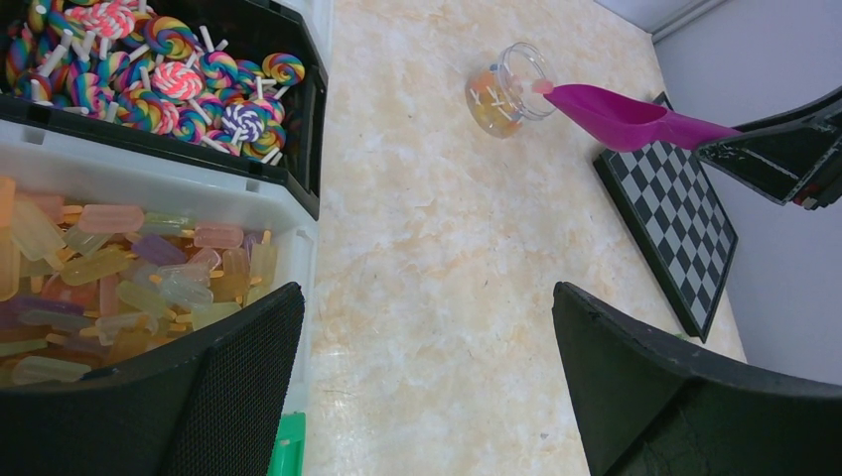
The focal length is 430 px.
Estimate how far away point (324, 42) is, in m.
0.326
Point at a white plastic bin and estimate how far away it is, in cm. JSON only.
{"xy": [79, 169], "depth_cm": 19.4}
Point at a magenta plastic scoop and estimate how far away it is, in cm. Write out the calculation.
Pixel: (627, 123)
Edge pixels: (624, 150), (638, 101)
Size in pixels = sqrt((638 - 624)^2 + (150 - 101)^2) = 51 px
Actual size ≈ 5.0 cm
Depth = focal length * actual size / size in pixels = 430 * 5.0 / 51 = 42.2 cm
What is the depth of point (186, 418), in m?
0.075
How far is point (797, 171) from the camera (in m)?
0.328
